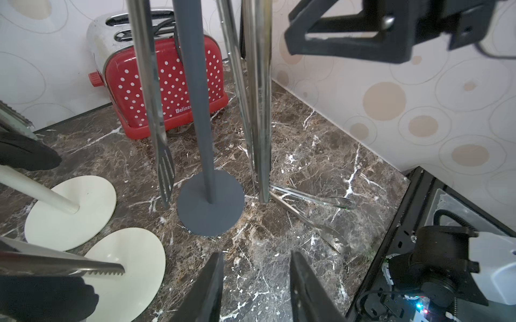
The left/right gap between the gripper fingers and the red toaster near (115, 75) measures 25.4 cm left.
To point straight at the red toaster near (115, 75), the robot's hand shifts in its camera picture up.
